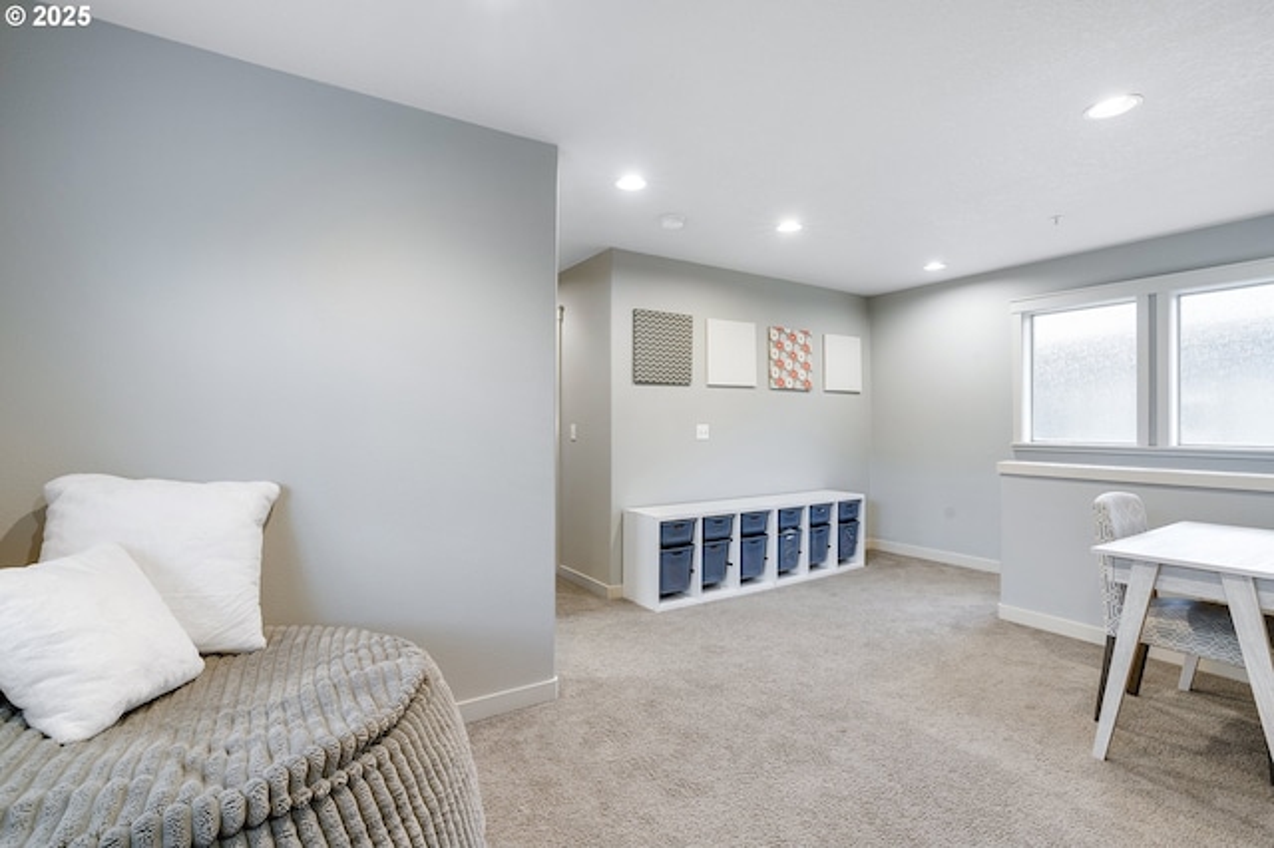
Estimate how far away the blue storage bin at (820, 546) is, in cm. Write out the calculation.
Edges: (819, 525), (818, 567)
True size ≈ 35.4 cm
Size in the image = √((819 - 818)² + (567 - 525)²) = 42 px
Focal length ≈ 570 px
Depth = focal length · true size / size in the image = 570 · 35.4 / 42 = 480.4 cm
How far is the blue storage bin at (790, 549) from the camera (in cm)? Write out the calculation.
Edges: (789, 529), (788, 574)
True size ≈ 36.1 cm
Size in the image = √((789 - 788)² + (574 - 529)²) = 45 px
Depth = focal length · true size / size in the image = 570 · 36.1 / 45 = 457.3 cm
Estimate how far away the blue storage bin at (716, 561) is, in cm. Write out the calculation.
Edges: (716, 540), (716, 586)
True size ≈ 34.2 cm
Size in the image = 586 - 540 = 46 px
Depth = focal length · true size / size in the image = 570 · 34.2 / 46 = 423.8 cm
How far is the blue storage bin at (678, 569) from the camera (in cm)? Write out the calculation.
Edges: (675, 547), (675, 596)
True size ≈ 34.5 cm
Size in the image = 596 - 547 = 49 px
Depth = focal length · true size / size in the image = 570 · 34.5 / 49 = 401.3 cm
